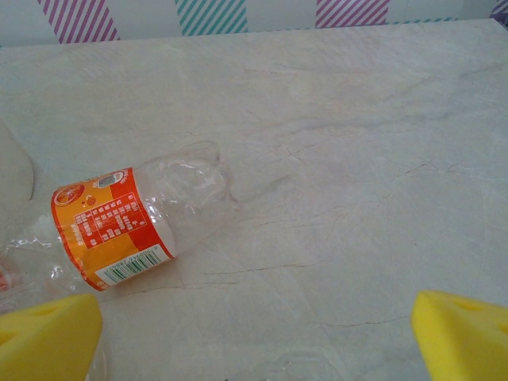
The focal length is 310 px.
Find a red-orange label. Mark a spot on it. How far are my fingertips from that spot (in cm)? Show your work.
Where the fingertips would meet: pixel (255, 309), depth ≈ 9.3 cm
Red-orange label: pixel (112, 241), depth ≈ 14.7 cm
Ahead = object depth - fingertip depth = 14.7 - 9.3 = 5.4 cm
Right of the fingertips ≈ -6.7 cm
Down from the fingertips ≈ -1.1 cm
Distance = sqrt(ahead^2 + right^2 + down^2) = sqrt(5.4^2 + (-6.7)^2 + (-1.1)^2) = 8.7 cm
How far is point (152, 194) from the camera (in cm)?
15.2
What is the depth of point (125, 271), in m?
0.16
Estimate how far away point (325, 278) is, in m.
0.17
